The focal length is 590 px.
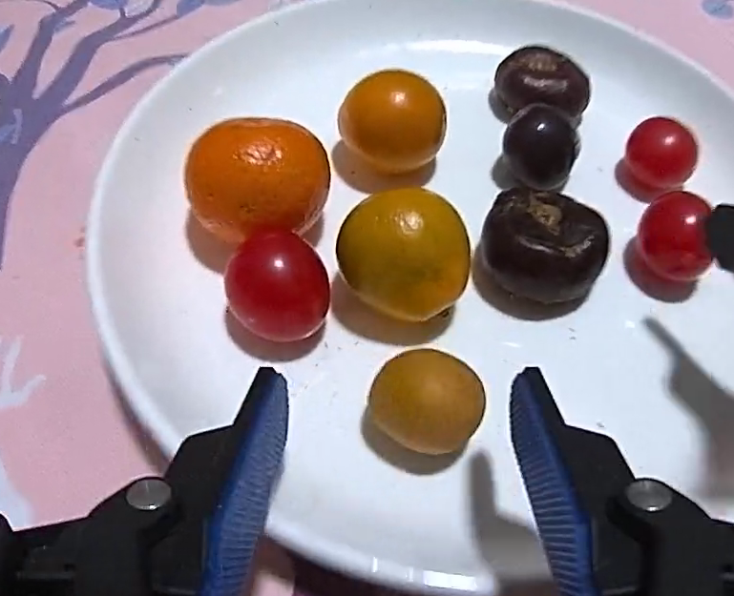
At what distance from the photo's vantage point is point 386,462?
15.1 centimetres

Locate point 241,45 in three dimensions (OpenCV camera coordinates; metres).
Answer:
(-0.054, -0.104, 0.225)

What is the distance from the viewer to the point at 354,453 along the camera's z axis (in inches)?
6.01

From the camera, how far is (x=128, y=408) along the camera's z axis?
0.544ft

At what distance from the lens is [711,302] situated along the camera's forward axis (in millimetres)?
181

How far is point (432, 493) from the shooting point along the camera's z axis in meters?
0.146

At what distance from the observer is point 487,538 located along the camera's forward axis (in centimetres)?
13.7

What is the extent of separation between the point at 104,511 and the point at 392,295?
0.100 meters

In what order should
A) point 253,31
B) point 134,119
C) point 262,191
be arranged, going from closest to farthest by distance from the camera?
1. point 262,191
2. point 134,119
3. point 253,31

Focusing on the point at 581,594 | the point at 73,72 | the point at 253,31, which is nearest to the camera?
the point at 581,594

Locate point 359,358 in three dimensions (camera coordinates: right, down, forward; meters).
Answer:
(-0.002, 0.018, 0.171)

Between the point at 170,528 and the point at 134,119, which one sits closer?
the point at 170,528

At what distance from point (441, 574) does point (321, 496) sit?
0.037 m

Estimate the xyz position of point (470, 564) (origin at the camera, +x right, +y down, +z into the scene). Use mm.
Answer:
(22, 58, 117)

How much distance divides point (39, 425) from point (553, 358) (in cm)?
16.1

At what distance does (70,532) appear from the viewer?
7.8cm

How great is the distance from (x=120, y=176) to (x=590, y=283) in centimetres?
15.3

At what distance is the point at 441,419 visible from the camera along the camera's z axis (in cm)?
13.8

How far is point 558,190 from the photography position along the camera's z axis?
0.673 feet

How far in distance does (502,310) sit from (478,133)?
0.282 ft

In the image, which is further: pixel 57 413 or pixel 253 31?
pixel 253 31

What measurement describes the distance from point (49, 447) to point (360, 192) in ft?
0.455

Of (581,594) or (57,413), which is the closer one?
(581,594)
